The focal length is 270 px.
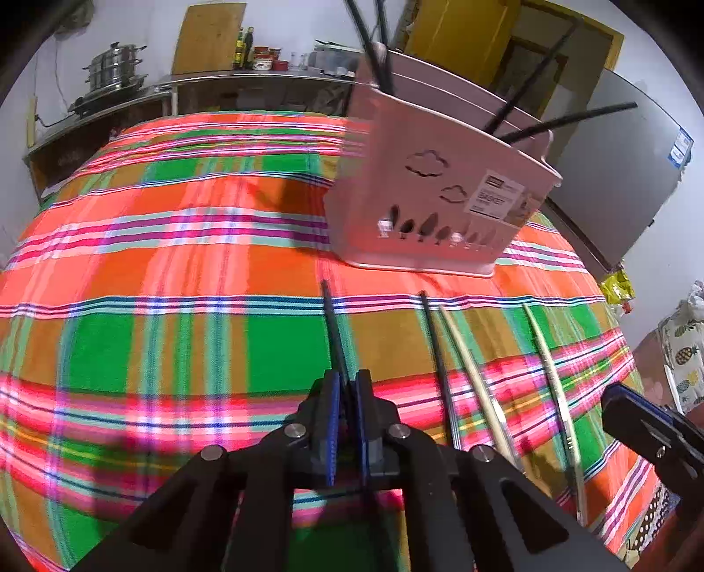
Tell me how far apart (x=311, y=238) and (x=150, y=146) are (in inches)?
10.62

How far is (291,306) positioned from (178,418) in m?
0.084

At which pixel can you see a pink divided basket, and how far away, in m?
(431, 198), 0.147 m

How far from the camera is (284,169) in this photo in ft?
0.732

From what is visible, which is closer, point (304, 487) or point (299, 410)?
point (304, 487)

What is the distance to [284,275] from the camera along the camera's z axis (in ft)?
0.514

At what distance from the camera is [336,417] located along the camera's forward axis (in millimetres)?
89

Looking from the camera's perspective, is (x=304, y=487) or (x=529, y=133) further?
(x=529, y=133)

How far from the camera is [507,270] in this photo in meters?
0.226

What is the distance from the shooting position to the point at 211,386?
110 millimetres

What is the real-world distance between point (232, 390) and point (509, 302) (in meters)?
0.212

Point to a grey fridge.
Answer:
(616, 176)

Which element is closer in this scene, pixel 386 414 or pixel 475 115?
pixel 386 414

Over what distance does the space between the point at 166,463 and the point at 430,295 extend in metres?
0.183

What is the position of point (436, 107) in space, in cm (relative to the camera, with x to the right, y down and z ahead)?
(5.6, -12.8, 13.1)

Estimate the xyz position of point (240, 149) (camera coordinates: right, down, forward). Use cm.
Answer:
(-11.5, -16.8, 23.5)

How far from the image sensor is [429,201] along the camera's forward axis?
149 millimetres

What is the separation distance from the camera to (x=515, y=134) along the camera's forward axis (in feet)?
0.357

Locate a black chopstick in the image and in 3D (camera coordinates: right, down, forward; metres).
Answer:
[332, 321], at (-0.009, 0.008, 0.147)

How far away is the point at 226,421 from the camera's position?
0.340 feet
